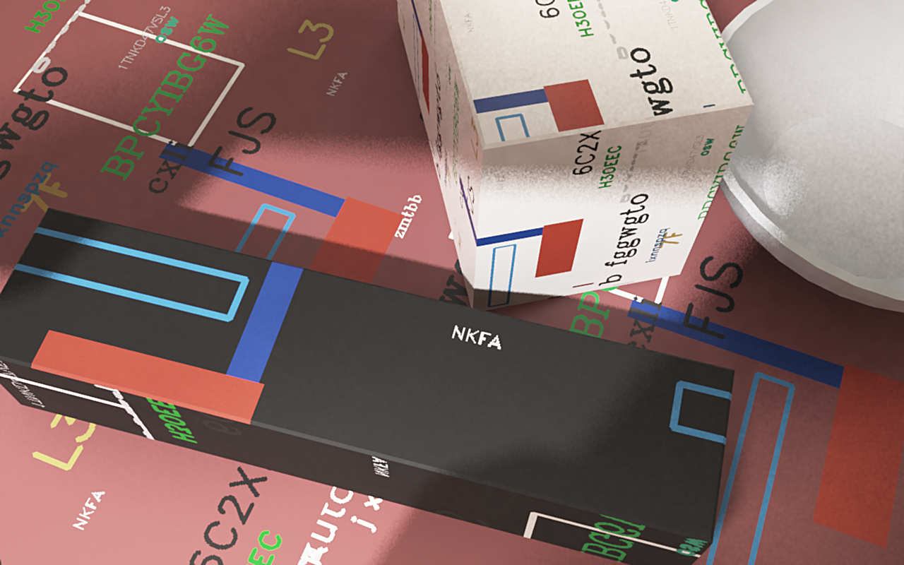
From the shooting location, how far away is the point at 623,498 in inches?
8.79

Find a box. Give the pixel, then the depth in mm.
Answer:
[369, 389], 236 mm

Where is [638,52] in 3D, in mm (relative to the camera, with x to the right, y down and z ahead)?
(45, -55, 231)

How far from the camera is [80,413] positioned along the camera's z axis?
26.3cm

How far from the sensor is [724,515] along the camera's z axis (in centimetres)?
25.9

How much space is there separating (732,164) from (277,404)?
15.8cm

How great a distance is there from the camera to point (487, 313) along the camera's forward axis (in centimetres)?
24.7

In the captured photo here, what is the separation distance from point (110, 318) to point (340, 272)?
73 millimetres

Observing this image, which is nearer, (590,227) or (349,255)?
(590,227)

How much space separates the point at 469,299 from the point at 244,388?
3.15 inches

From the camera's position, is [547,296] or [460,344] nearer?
[460,344]

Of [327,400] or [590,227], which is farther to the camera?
[590,227]

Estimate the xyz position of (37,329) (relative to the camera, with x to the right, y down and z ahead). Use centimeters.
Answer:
(-10.4, 1.2, 24.3)

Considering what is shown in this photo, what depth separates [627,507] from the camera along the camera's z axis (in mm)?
222

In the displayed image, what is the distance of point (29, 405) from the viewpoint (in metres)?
0.269

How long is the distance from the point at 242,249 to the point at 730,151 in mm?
148

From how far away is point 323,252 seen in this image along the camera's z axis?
298 millimetres

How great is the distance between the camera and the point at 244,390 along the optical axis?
235mm
